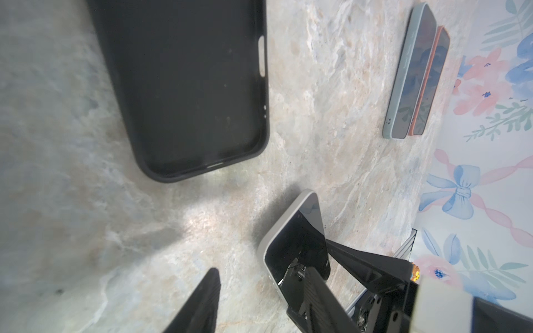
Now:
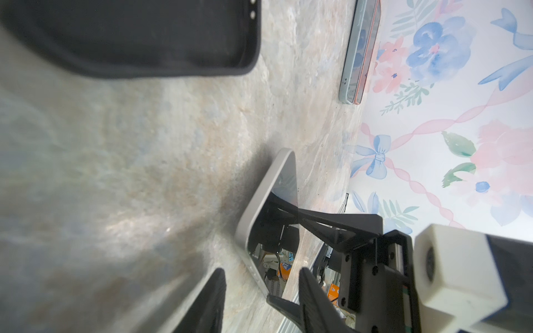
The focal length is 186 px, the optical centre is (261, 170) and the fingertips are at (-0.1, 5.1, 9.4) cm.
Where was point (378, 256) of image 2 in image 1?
[405, 304]
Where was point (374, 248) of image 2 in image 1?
[403, 296]
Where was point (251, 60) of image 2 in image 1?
[263, 144]
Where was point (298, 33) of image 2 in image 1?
[316, 104]
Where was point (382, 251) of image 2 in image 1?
[410, 300]
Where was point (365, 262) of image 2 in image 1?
[394, 308]
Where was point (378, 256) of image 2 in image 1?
[406, 304]
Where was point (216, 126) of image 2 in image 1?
[238, 187]
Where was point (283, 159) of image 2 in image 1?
[301, 200]
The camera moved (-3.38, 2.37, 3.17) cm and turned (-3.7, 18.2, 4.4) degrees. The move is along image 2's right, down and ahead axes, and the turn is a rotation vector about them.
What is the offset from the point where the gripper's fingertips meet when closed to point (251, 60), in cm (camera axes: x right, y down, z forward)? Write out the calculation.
In image 1: (263, 144)
Lens distortion: small
Without the rotation = (263, 144) rotated by (3.7, -18.2, -4.4) degrees = (199, 132)
Disparity in y = 132 - 60 = 72 px
Pixels from centre = 132 - 170 = -38 px
Depth = (focal length * move down - pixels from centre * move ahead) / disparity = (186 * 2.37 - (-38) * 3.17) / 72 = (440.82 - (-120.46)) / 72 = 561.28 / 72 = 7.8 cm
Right of the camera ≈ -0.4 cm
Down from the camera ≈ -4.3 cm
From the fingertips = (right, down, depth) - fingertips = (-0.4, -4.3, 7.8) - (-0.1, 5.1, 9.4) = (-0.3, -9.4, -1.6) cm
Between the fingers? no
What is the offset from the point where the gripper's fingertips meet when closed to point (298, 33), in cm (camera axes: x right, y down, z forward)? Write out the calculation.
In image 1: (316, 104)
Lens distortion: small
Without the rotation = (316, 104) rotated by (3.7, -18.2, -4.4) degrees = (250, 91)
Disparity in y = 91 - 33 = 58 px
Pixels from centre = 91 - 170 = -79 px
Depth = (focal length * move down - pixels from centre * move ahead) / disparity = (186 * 2.37 - (-79) * 3.17) / 58 = (440.82 - (-250.43)) / 58 = 691.25 / 58 = 11.9 cm
Right of the camera ≈ 2.3 cm
Down from the camera ≈ -8.2 cm
From the fingertips = (right, down, depth) - fingertips = (2.3, -8.2, 11.9) - (-0.1, 5.1, 9.4) = (2.4, -13.3, 2.5) cm
Between the fingers? no
